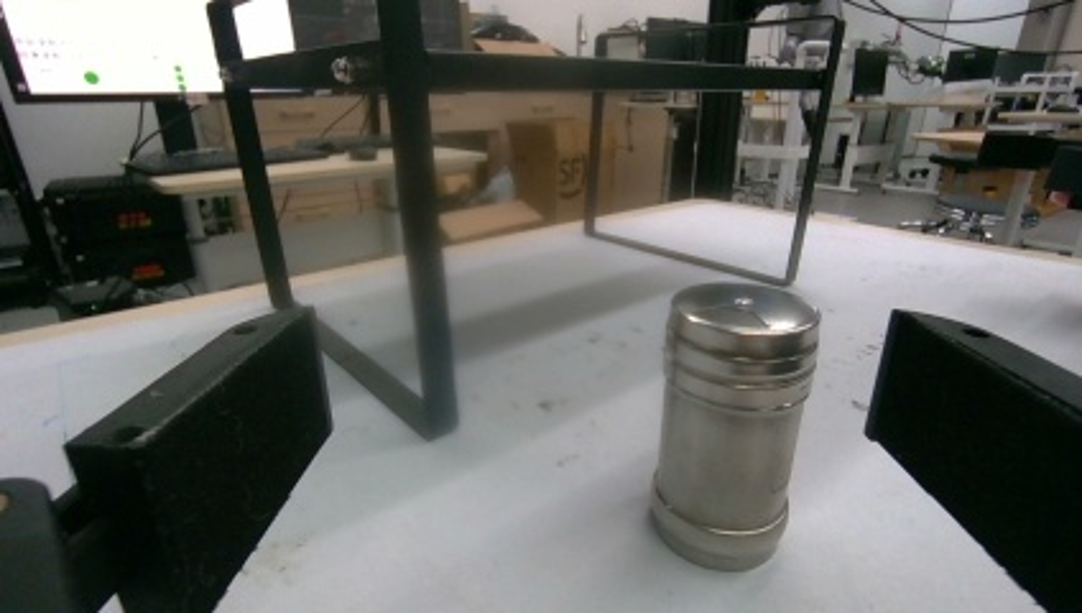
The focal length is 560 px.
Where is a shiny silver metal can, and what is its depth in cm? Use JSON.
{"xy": [741, 338], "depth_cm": 14.0}
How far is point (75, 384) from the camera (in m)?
0.274
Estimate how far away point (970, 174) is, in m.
2.799
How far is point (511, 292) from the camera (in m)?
0.398
